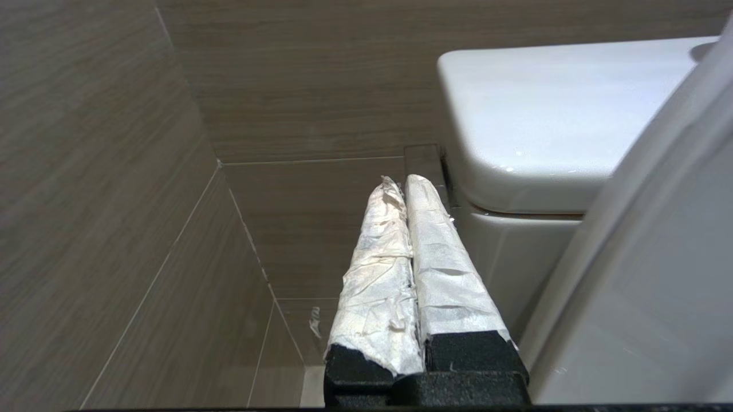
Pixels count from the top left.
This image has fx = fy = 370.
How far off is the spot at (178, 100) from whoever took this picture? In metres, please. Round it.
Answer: That's 0.44 m.
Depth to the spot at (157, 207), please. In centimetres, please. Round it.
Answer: The depth is 41 cm.
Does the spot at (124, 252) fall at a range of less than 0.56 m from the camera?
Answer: yes
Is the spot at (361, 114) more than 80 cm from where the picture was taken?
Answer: no
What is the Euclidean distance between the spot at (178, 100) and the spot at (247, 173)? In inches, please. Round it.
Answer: Around 5 in, point to point.
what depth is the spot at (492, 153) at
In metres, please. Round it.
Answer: Maybe 0.18 m.
